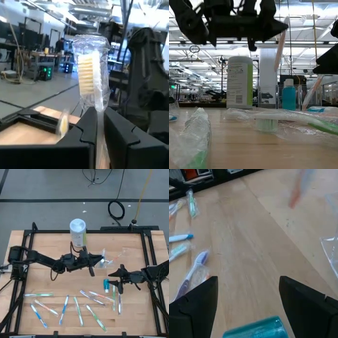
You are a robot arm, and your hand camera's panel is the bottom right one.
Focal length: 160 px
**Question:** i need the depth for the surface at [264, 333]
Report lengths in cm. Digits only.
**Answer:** 16.7

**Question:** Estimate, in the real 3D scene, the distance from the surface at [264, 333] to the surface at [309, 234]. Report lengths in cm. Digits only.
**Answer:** 19.3

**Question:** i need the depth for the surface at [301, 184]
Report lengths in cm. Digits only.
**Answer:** 44.4

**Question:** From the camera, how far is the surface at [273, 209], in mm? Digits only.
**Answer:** 377

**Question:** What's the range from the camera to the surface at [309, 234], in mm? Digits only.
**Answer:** 294

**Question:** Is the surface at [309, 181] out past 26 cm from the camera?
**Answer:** yes

